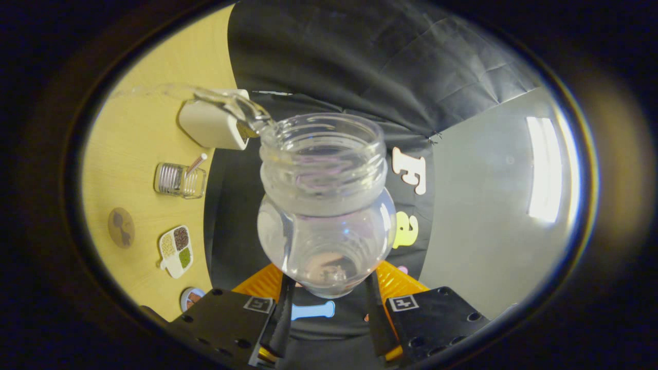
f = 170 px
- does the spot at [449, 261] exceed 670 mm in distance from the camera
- yes
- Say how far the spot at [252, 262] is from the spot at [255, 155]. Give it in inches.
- 22.0 in
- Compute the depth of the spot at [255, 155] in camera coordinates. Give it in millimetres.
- 716 mm
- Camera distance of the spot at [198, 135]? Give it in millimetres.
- 329 mm
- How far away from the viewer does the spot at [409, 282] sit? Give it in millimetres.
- 84 mm
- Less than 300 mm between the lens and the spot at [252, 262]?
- no
